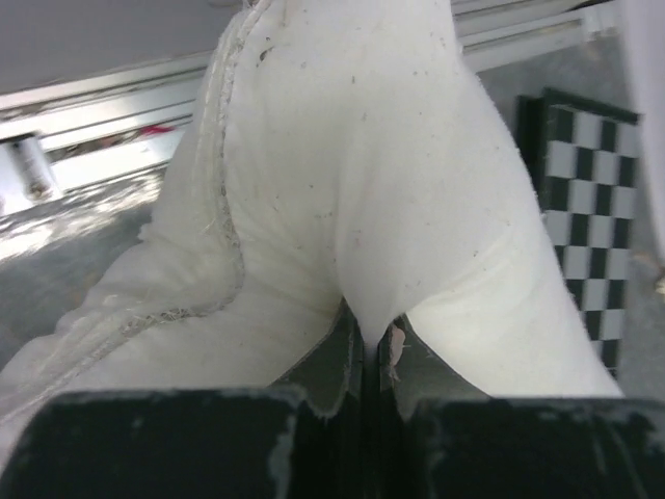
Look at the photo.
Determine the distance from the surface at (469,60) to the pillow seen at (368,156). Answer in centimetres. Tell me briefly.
About 38.2 cm.
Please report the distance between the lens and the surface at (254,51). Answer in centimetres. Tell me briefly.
Depth: 13.2 cm.
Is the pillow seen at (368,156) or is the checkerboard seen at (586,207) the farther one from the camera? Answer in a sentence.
The checkerboard is deeper.
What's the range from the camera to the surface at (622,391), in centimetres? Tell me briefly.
Roughly 55.8 cm.
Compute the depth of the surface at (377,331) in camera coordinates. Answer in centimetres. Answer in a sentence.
The surface at (377,331) sits about 10.8 cm away.
